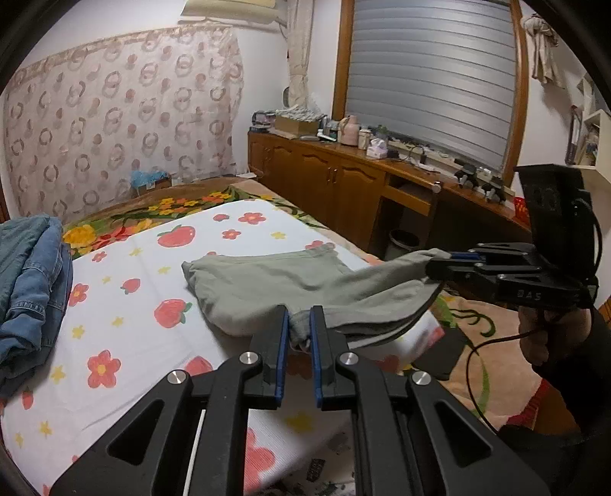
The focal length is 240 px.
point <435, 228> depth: 736 mm
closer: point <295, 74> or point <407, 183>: Point <407, 183>
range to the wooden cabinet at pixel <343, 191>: 1447 mm
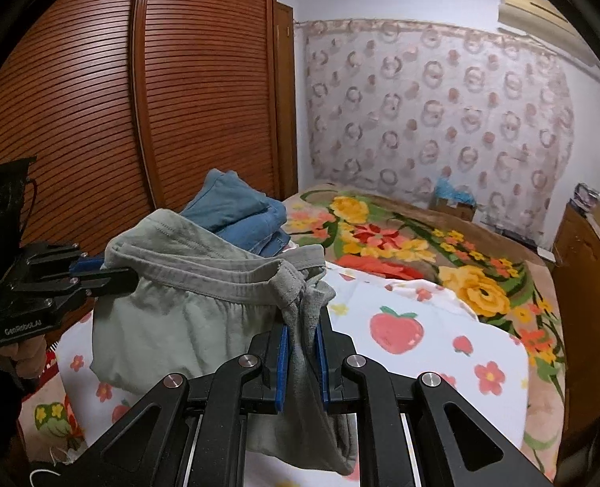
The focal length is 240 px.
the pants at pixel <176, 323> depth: 147 mm
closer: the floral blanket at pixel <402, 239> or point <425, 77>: The floral blanket at pixel <402, 239>
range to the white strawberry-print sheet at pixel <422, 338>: 253 mm
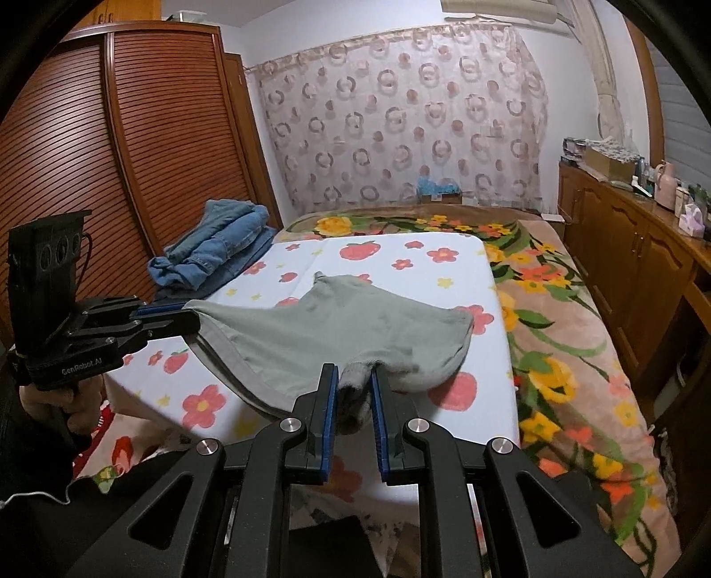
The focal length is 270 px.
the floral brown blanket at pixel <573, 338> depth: 528 mm
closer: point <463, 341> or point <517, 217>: Point <463, 341>
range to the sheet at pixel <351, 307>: 288 mm
